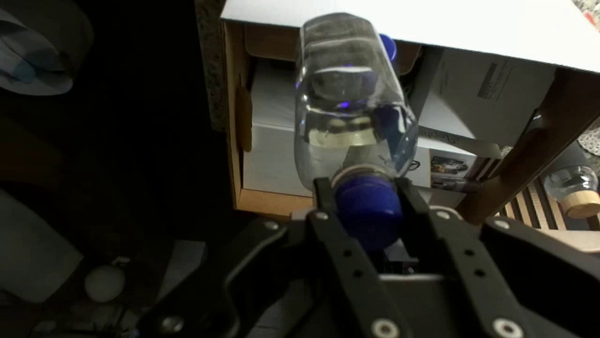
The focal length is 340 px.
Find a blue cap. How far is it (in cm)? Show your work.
Position in the image: (369, 211)
Edges: (362, 176), (376, 249)
Span in pixels = sqrt((376 - 362)**2 + (249 - 176)**2) = 74 px
True span ~ 3.3 cm
Distance = focal length * true span / span in pixels = 340 * 3.3 / 74 = 15.2 cm
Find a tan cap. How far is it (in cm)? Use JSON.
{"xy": [580, 204], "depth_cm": 52.9}
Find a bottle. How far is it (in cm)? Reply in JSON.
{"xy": [572, 180], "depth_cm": 56.1}
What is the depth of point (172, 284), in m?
3.036
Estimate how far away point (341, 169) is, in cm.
17.2
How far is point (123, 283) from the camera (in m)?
2.769
